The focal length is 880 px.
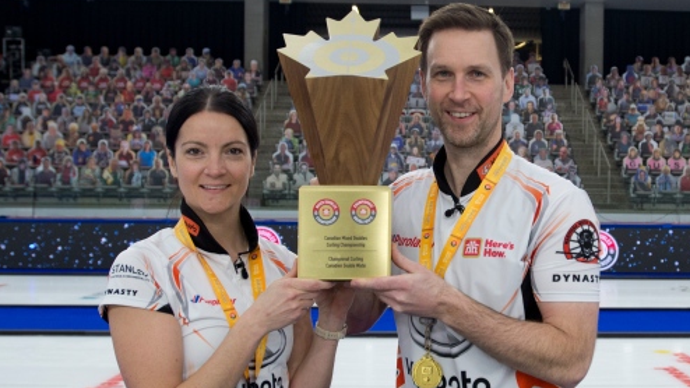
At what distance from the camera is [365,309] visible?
7.72ft

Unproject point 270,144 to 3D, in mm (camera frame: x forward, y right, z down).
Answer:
(14556, -1231, -816)

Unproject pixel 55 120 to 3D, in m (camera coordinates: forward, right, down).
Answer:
(16.71, -5.47, -1.38)

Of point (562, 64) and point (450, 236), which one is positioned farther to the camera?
point (562, 64)

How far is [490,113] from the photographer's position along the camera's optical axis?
2268 millimetres

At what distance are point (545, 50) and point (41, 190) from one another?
16458 mm

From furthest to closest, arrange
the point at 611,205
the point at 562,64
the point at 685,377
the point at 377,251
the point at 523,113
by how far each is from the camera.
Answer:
the point at 562,64, the point at 523,113, the point at 611,205, the point at 685,377, the point at 377,251

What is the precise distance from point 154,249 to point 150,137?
1416 cm

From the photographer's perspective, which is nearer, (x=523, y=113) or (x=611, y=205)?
(x=611, y=205)

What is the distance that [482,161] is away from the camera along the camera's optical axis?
2333 millimetres

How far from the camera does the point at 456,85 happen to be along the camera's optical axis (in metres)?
2.24

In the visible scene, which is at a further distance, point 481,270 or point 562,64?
point 562,64

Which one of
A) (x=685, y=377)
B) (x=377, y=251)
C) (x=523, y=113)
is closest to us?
(x=377, y=251)

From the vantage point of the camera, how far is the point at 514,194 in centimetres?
229

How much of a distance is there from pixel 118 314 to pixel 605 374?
469 centimetres

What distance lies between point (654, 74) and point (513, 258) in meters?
19.9

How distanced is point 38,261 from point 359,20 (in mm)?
11710

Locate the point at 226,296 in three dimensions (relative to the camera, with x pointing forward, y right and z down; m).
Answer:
(2.13, -0.29, 0.25)

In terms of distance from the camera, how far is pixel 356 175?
204 centimetres

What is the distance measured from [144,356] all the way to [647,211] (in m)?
11.7

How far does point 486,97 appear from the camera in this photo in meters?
2.24

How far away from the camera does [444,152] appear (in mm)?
2427

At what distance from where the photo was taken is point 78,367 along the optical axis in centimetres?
623
